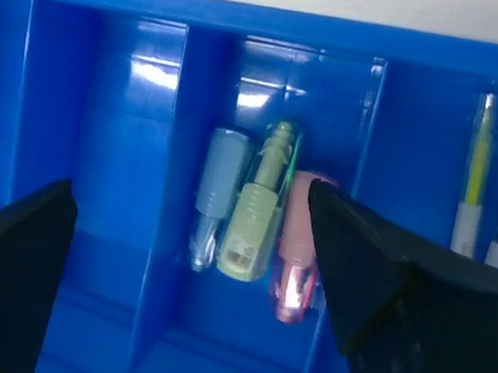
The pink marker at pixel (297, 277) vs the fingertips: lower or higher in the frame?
lower

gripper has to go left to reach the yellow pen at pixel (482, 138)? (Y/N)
N

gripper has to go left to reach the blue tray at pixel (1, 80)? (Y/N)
Y

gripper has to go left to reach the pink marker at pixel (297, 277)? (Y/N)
N

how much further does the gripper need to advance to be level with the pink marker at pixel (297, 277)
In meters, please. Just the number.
0.014

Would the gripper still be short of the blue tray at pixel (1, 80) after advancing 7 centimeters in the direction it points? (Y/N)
Y

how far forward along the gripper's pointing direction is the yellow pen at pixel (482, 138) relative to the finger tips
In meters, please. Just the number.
0.053

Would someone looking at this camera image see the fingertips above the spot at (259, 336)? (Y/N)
Y

